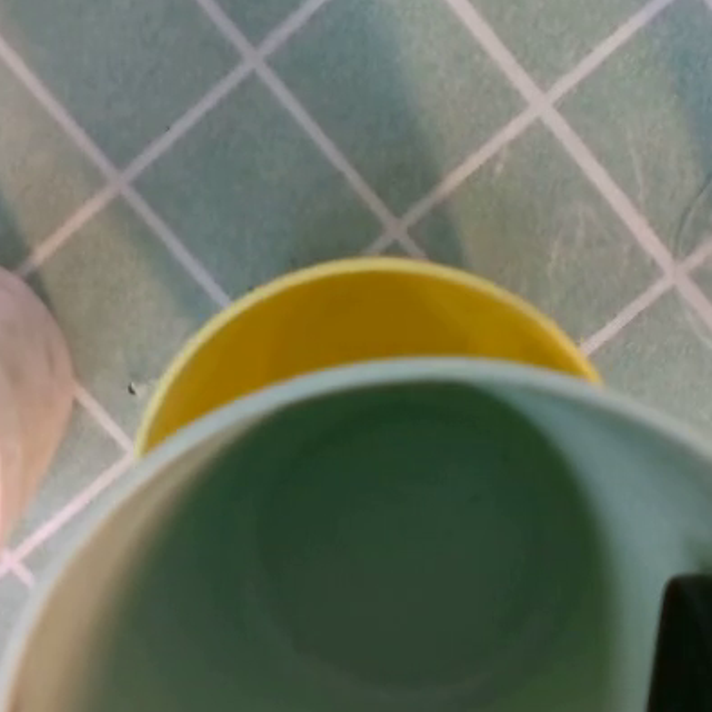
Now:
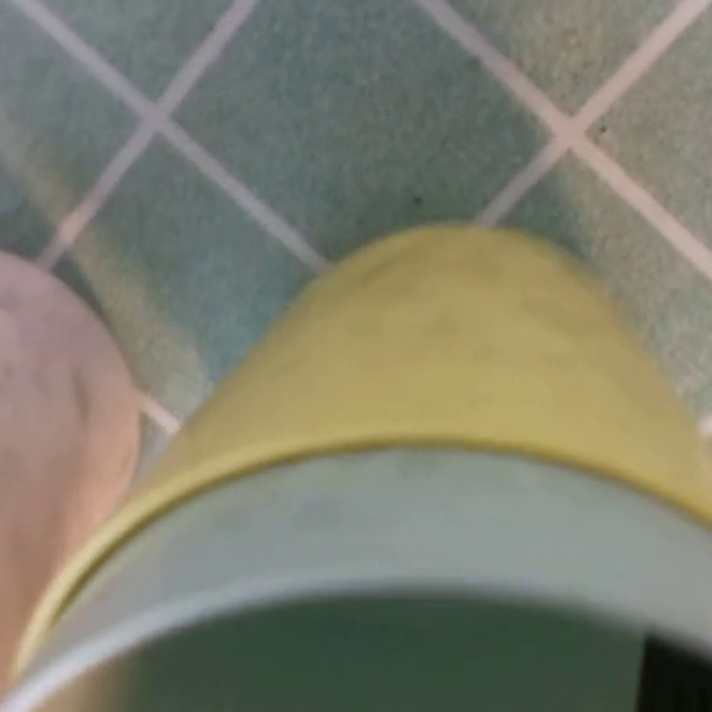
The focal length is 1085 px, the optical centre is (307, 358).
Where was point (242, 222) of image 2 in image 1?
[170, 262]
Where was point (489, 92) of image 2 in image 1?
[347, 196]
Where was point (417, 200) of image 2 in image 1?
[293, 261]
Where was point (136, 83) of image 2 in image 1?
[108, 157]
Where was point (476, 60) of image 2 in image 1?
[341, 174]
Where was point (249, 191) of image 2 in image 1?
[178, 241]
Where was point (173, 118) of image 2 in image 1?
[132, 184]
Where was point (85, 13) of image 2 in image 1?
[80, 106]
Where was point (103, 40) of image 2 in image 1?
[90, 125]
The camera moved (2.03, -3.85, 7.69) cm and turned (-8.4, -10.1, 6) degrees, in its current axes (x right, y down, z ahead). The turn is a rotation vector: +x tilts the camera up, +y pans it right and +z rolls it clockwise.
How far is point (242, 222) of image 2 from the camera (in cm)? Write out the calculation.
In image 1: (170, 262)
Lens distortion: small
Corrected for the turn = (170, 262) rotated by (8.4, 10.1, -6) degrees = (343, 105)
Parallax in y = 105 - 222 = -117 px
Pixels from centre = 105 - 358 = -253 px
Depth = (focal length × move down - pixels from centre × move ahead) / parallax = (1085 × (-3.85) - (-253) × 7.69) / (-117) = (-4177.25 - (-1945.57)) / (-117) = -2231.68 / (-117) = 19.1 cm
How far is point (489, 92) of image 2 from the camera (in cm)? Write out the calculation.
In image 1: (347, 196)
Lens distortion: small
Corrected for the turn = (347, 196) rotated by (8.4, 10.1, -6) degrees = (520, 9)
Parallax in y = 9 - 92 = -83 px
Pixels from centre = 9 - 358 = -349 px
Depth = (focal length × move down - pixels from centre × move ahead) / parallax = (1085 × (-3.85) - (-349) × 7.69) / (-83) = (-4177.25 - (-2683.81)) / (-83) = -1493.44 / (-83) = 18.0 cm
